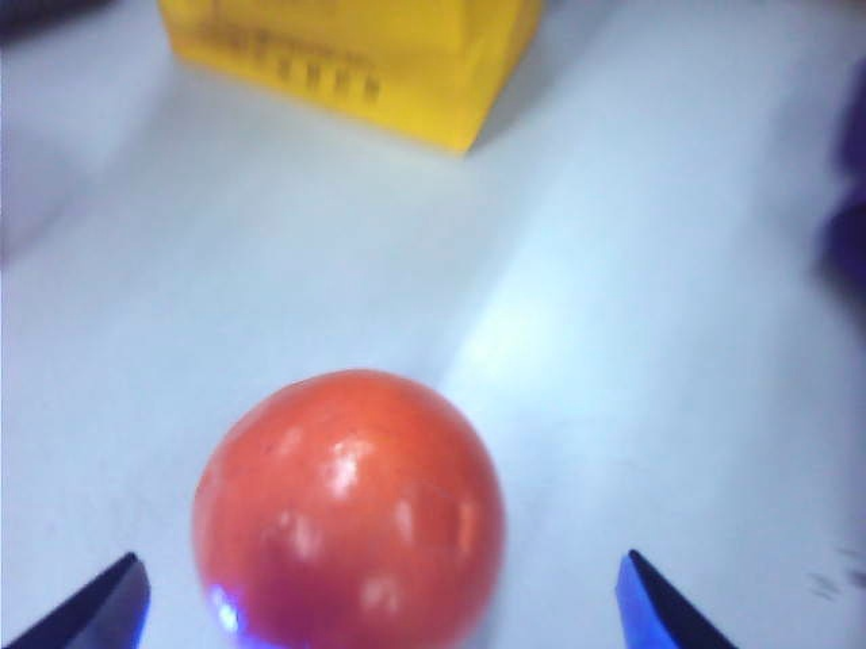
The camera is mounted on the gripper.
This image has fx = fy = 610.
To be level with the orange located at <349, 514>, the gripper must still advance 3cm.
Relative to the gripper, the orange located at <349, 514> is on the left.
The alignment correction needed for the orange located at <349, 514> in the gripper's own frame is 1cm to the left and 3cm down.
